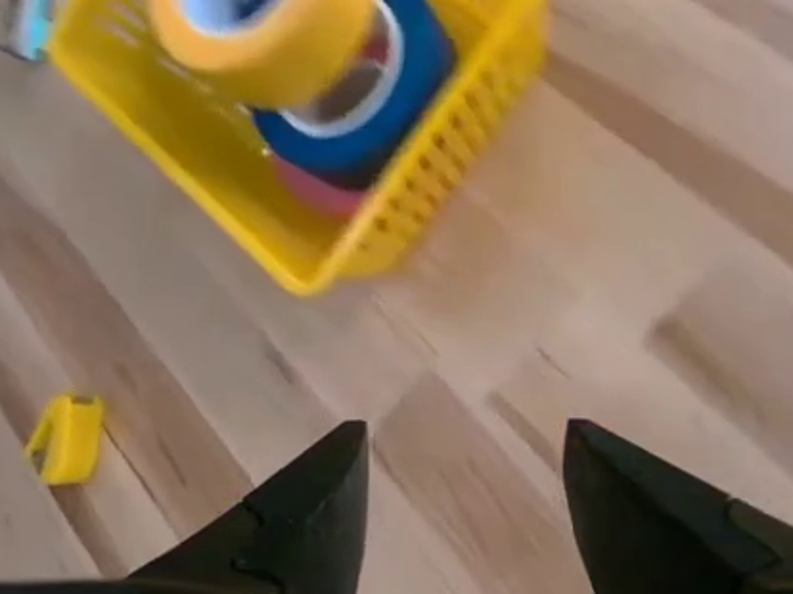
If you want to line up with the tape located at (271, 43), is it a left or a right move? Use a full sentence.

The side of the gripper that the tape located at (271, 43) is on is the left.

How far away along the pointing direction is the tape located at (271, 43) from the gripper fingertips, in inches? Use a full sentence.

In the gripper's forward direction, the gap from the tips to the tape located at (271, 43) measures 3.0 in.

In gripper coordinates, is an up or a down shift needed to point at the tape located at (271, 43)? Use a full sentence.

In gripper coordinates, the vertical direction toward the tape located at (271, 43) is up.

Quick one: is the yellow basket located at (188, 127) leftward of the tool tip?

Yep.

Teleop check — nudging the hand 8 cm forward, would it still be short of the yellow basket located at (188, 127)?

Yep.

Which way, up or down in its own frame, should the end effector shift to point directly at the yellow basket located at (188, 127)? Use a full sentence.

For pointing at the yellow basket located at (188, 127), the required vertical shift in the gripper's frame is up.

